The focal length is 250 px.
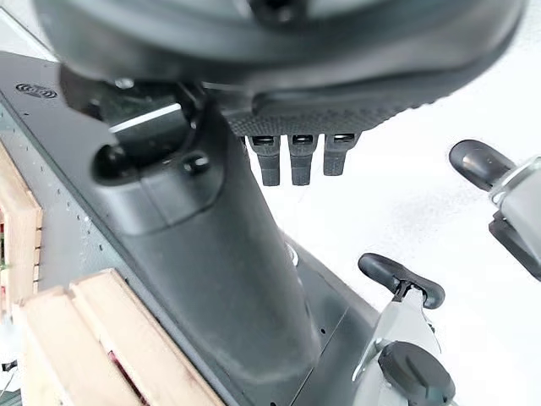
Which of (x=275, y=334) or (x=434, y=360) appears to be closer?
(x=275, y=334)

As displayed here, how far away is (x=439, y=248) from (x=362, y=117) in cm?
60.9

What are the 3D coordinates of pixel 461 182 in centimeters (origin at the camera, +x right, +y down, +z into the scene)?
(39.8, -6.0, 52.0)

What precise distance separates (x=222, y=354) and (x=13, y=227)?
29.59 inches

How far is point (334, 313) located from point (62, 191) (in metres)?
0.659

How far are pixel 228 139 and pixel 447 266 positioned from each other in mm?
657

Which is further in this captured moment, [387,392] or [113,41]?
[387,392]

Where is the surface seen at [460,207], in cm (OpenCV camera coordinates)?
(40.2, -0.8, 53.0)

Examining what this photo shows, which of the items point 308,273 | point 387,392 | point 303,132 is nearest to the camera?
point 303,132

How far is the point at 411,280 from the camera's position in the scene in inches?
22.75

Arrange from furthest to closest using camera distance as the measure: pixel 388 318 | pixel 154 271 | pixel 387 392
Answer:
pixel 388 318, pixel 387 392, pixel 154 271

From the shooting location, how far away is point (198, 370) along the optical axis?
1.285 ft

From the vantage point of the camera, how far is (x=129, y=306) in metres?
0.432

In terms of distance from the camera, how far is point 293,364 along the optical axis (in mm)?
90

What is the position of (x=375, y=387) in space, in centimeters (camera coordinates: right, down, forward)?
(12.9, 21.2, 30.3)

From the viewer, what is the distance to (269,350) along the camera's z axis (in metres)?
0.082

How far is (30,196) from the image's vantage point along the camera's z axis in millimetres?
630

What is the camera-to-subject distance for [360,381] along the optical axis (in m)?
0.328

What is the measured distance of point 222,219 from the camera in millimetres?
63

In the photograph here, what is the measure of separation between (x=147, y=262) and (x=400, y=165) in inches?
24.04

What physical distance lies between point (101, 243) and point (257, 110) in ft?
1.726

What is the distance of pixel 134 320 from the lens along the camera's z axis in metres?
0.417

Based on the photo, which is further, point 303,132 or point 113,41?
point 303,132
